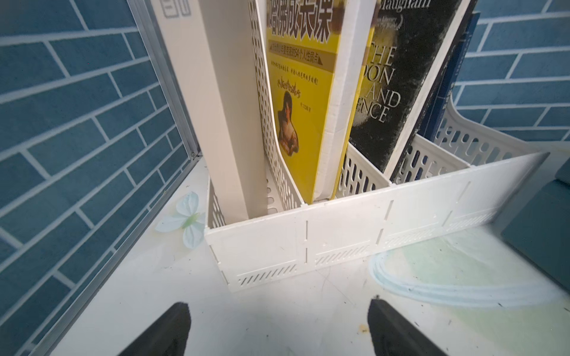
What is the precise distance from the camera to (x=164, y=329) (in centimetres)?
7.3

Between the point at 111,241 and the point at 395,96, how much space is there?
441 millimetres

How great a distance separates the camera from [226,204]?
0.497 feet

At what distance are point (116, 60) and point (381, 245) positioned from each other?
1.529ft

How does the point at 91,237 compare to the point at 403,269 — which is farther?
the point at 91,237

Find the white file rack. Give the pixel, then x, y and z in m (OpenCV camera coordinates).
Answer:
(308, 234), at (0.026, 0.042, 0.182)

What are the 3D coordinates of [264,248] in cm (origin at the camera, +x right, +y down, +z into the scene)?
(-1.4, 5.3, 17.9)

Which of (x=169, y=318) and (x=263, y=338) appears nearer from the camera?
(x=169, y=318)

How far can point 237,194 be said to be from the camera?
0.146m

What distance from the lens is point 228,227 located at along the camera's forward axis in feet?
0.507

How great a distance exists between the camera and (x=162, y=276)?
0.236 metres

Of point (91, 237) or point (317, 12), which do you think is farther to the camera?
point (91, 237)

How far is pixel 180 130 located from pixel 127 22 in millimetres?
191

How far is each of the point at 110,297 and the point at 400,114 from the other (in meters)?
0.376

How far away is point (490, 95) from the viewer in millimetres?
364

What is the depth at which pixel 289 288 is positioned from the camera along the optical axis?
0.209 meters

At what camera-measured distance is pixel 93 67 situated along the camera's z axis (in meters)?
0.290

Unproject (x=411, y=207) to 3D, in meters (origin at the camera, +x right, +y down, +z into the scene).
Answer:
(0.126, 0.019, 0.191)
